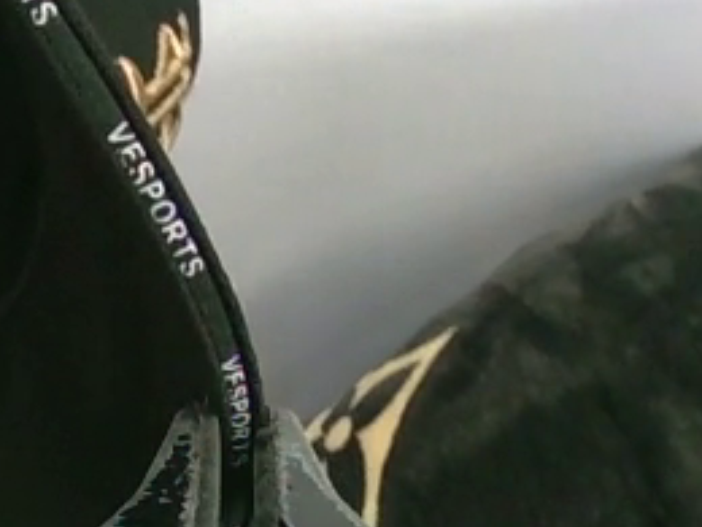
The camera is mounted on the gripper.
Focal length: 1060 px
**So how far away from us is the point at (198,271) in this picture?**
Approximately 13.2 centimeters.

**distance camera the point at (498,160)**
Approximately 71.4 centimeters.

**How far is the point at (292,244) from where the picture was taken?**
Approximately 72.5 centimeters.

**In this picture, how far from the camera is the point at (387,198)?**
Approximately 71.7 centimeters.

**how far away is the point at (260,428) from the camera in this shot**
Approximately 12.9 centimeters.

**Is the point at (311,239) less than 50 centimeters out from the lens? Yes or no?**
No.

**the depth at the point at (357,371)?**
Approximately 79.1 centimeters.

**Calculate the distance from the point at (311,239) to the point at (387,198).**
Approximately 5.8 centimeters.

